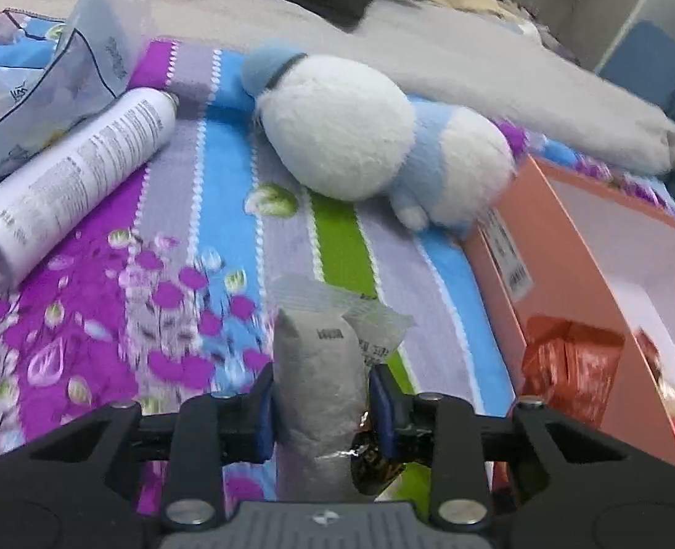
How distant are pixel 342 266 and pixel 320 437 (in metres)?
0.255

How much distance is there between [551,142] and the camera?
0.580m

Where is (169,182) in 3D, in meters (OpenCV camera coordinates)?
(-0.137, -0.075, 0.355)

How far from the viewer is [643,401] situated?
0.760 feet

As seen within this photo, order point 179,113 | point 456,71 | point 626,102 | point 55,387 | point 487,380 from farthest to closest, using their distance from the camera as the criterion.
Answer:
1. point 626,102
2. point 456,71
3. point 179,113
4. point 487,380
5. point 55,387

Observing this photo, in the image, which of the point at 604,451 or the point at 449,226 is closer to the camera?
the point at 604,451

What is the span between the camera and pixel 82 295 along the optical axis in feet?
0.857

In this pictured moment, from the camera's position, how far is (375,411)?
0.387ft

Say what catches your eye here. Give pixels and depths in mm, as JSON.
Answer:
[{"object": "pink box", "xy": [563, 263], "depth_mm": 319}, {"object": "silver-grey snack packet", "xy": [320, 380], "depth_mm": 117}, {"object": "floral bedspread", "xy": [181, 226], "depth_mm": 333}, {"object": "white spray can", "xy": [76, 176], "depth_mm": 269}]

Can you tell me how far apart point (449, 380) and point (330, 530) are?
28.9cm

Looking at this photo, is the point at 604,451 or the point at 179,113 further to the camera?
the point at 179,113

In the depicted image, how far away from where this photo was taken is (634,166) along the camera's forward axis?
85.7 centimetres

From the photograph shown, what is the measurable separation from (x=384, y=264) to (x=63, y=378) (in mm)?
263

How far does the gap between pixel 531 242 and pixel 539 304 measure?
0.052 m

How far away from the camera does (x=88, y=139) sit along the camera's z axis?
284 millimetres

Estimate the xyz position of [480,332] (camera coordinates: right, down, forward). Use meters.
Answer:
(0.119, 0.048, 0.370)

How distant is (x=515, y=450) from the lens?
0.091m

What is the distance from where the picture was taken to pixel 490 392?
1.099 ft
